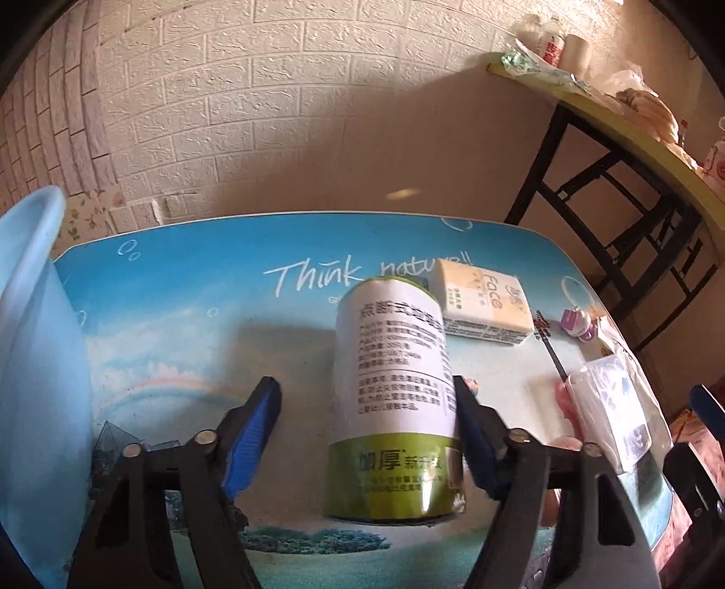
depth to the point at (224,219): 20.6 centimetres.
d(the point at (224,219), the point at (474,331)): 20.8 centimetres.
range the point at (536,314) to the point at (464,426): 14.3 centimetres.
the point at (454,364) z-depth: 14.7 centimetres.
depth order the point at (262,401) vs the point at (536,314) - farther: The point at (536,314).
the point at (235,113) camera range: 43.9 centimetres.
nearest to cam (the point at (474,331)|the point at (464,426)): The point at (464,426).
